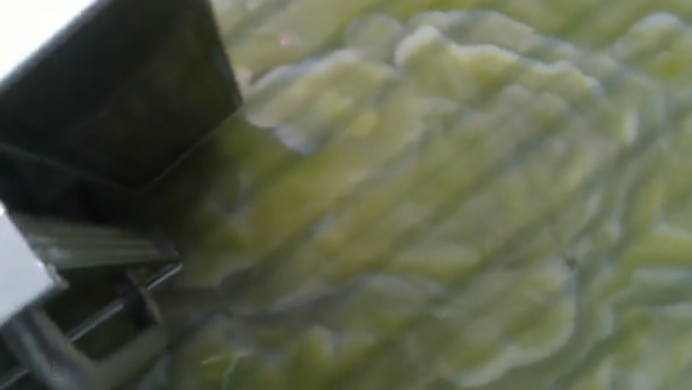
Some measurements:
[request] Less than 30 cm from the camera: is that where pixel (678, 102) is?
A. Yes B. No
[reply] B. No
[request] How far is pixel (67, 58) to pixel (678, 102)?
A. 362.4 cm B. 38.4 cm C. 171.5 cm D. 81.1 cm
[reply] B. 38.4 cm
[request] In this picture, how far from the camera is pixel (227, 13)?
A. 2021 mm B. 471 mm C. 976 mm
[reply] B. 471 mm
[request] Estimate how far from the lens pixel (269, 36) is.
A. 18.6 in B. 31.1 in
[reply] A. 18.6 in
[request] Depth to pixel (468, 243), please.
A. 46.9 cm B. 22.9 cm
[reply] A. 46.9 cm
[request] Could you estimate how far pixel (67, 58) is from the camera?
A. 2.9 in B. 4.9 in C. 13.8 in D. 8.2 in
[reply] D. 8.2 in
